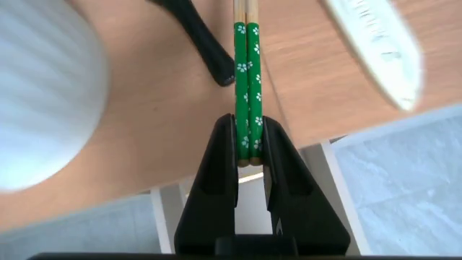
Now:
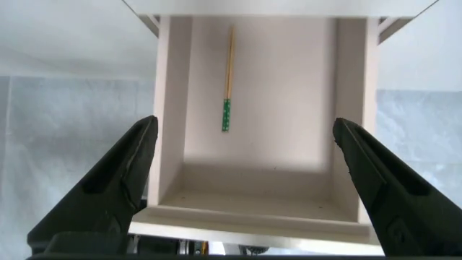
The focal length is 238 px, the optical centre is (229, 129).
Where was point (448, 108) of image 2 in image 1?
[411, 139]
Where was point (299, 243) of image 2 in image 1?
out of view
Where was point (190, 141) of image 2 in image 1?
out of view
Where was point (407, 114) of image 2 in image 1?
[381, 154]
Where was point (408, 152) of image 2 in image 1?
[397, 188]
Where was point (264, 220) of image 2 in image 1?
out of view
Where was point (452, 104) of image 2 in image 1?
[413, 134]
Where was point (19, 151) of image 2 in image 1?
out of view
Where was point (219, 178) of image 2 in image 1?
out of view
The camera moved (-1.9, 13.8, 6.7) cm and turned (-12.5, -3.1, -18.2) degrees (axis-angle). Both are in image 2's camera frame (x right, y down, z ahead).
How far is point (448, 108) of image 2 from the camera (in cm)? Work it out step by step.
Match in image 1: (411, 139)
Lens distortion: small
Without the rotation = (411, 139) rotated by (12.5, 3.1, 18.2) degrees = (425, 148)
Shift in y = 148 − 108 = 40 px
Pixels from centre = 148 − 129 = 19 px
Depth = (focal length × move down − pixels from centre × move ahead) ÷ shift = (238 × 13.8 − 19 × 6.7) ÷ 40 = (3284.4 − 127.3) ÷ 40 = 3157.1 ÷ 40 = 78.9 cm
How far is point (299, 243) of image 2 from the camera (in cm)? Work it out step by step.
Match in image 1: out of view, so can't triangulate
Depth ≈ 31.6 cm
